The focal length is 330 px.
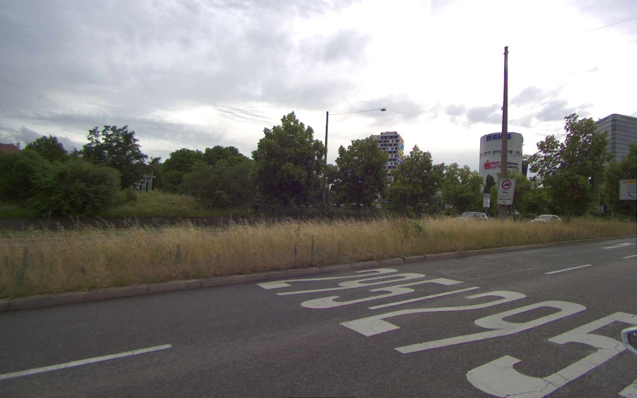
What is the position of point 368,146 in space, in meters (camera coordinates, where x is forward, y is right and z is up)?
(39.83, 5.76, 6.41)

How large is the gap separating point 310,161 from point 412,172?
58.0ft

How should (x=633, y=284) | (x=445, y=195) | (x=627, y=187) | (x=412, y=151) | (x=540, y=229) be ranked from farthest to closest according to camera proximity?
(x=445, y=195) → (x=412, y=151) → (x=627, y=187) → (x=540, y=229) → (x=633, y=284)

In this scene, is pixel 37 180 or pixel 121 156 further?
pixel 121 156

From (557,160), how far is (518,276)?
21358 mm

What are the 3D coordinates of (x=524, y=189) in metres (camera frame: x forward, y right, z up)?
(59.66, 37.14, 2.11)

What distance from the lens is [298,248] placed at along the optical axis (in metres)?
8.98

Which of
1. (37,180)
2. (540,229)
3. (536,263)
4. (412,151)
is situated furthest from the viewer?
(412,151)

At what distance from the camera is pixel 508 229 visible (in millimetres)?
16057

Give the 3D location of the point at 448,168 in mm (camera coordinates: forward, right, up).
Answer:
(50761, 19819, 4824)

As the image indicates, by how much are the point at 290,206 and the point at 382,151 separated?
1363cm

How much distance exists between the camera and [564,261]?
33.1 feet

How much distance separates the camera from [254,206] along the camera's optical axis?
33716mm

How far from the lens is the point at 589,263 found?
31.6ft

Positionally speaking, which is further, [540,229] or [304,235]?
[540,229]

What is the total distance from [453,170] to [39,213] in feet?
164

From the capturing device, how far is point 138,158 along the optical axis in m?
59.2

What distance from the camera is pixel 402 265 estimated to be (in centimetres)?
955

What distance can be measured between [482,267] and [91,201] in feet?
86.8

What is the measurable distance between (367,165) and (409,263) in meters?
29.7

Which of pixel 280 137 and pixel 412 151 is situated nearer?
pixel 280 137

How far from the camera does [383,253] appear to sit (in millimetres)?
10302

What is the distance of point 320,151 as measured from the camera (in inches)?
1333
